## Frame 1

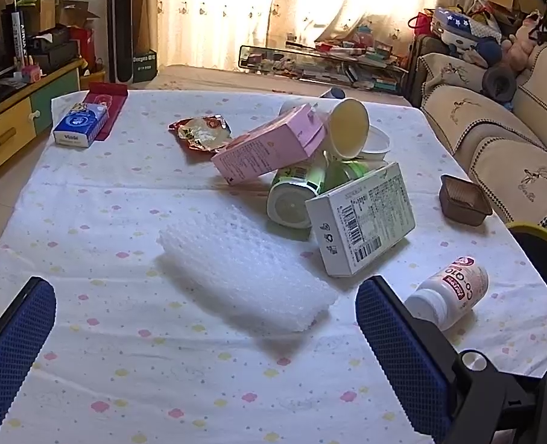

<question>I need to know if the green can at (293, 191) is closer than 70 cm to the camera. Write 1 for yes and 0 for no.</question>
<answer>1</answer>
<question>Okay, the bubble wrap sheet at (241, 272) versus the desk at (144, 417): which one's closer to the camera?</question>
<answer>the desk</answer>
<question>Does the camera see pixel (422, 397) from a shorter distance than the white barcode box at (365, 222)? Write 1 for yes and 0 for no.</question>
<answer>1</answer>
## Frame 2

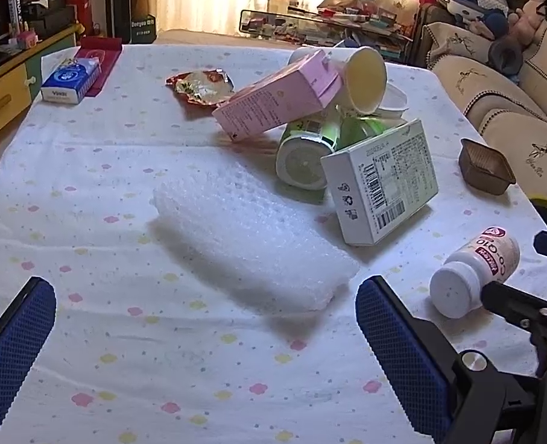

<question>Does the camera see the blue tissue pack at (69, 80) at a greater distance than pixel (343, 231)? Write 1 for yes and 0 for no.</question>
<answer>1</answer>
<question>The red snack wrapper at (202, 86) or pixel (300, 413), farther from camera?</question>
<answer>the red snack wrapper at (202, 86)</answer>
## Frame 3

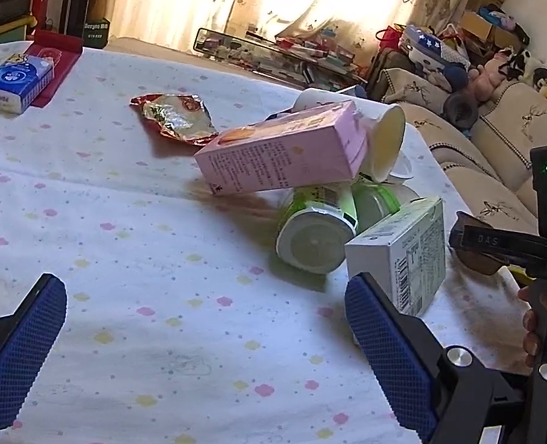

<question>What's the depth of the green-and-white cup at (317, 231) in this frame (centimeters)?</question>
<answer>24.7 cm</answer>
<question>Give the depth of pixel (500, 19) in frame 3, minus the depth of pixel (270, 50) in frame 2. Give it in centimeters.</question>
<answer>149.1 cm</answer>
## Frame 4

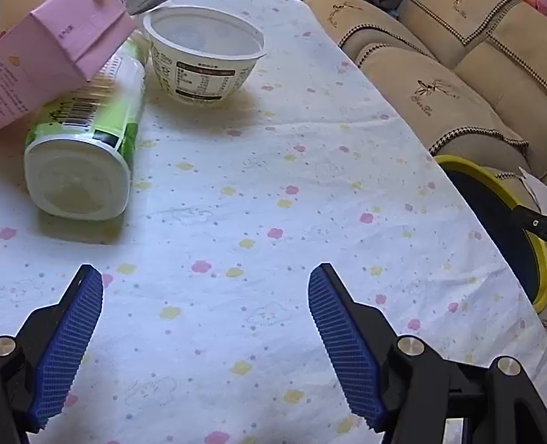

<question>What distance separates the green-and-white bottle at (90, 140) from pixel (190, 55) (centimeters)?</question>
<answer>11.0 cm</answer>
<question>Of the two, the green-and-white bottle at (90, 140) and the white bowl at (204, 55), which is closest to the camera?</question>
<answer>the green-and-white bottle</answer>
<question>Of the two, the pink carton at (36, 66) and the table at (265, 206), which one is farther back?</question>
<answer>the table</answer>
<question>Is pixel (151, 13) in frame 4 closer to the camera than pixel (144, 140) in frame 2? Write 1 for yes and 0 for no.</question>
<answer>1</answer>
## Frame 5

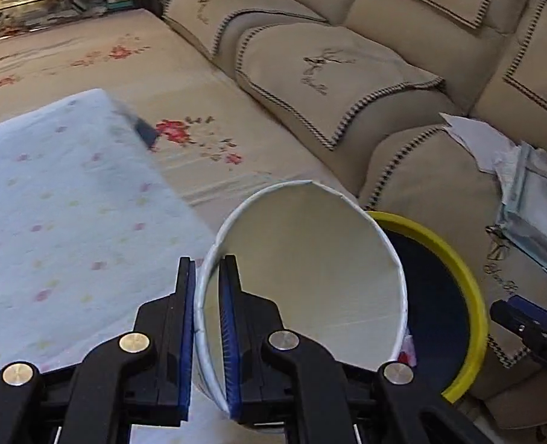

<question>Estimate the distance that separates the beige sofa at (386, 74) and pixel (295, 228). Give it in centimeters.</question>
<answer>114.4 cm</answer>
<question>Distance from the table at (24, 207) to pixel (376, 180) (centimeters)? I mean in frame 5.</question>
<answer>87.3 cm</answer>
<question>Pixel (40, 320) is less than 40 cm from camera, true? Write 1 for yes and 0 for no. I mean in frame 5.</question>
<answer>1</answer>
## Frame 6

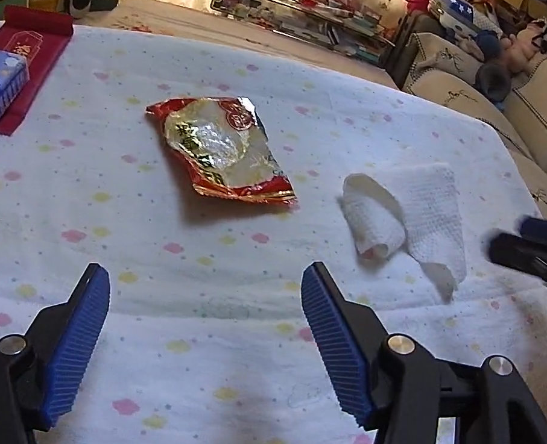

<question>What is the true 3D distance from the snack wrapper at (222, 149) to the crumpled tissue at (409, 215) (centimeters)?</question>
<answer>12.9 cm</answer>
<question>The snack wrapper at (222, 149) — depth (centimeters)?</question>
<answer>22.8 cm</answer>
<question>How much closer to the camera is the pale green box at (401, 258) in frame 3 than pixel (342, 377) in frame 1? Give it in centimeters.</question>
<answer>3.5 cm</answer>
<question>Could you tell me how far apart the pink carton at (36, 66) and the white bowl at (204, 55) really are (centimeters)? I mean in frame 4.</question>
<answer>11.6 cm</answer>
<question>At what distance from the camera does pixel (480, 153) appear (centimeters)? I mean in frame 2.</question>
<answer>40.4 cm</answer>
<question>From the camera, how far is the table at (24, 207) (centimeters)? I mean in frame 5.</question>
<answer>27.1 cm</answer>
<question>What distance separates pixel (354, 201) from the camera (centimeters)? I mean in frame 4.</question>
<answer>24.7 cm</answer>
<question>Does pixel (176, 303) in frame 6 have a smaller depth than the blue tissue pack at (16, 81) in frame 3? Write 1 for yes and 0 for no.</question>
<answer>1</answer>
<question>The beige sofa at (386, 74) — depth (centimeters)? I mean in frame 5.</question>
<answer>110.3 cm</answer>
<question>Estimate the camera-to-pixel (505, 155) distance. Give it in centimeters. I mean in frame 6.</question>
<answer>41.3 cm</answer>
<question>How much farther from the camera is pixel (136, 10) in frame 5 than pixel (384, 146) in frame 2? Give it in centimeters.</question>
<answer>168.2 cm</answer>
